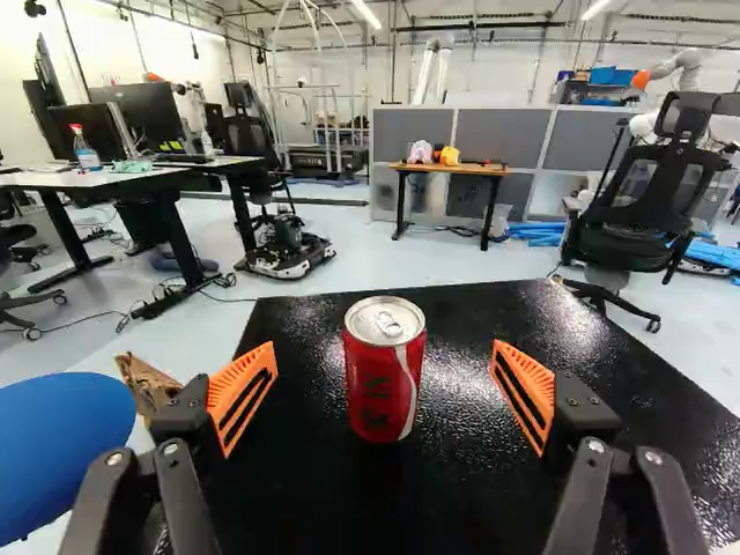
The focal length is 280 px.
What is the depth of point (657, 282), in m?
2.133
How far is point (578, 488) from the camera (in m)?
0.090
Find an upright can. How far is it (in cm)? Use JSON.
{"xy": [376, 394], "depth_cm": 19.2}
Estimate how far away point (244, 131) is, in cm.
215.2
